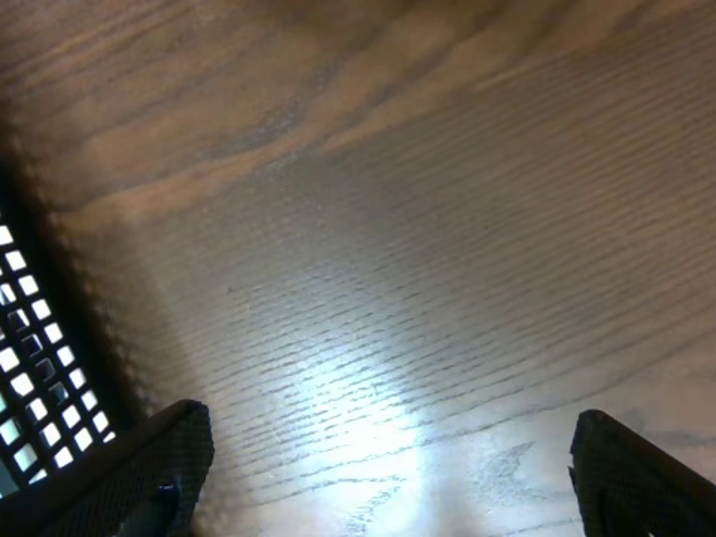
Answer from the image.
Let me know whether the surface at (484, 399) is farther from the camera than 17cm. Yes
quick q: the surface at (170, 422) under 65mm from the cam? No
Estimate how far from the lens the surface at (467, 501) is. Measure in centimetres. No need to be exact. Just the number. 27
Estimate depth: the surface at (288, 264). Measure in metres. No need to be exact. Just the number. 0.24
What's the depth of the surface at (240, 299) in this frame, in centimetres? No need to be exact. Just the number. 25
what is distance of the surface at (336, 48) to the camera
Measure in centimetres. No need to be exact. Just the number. 22
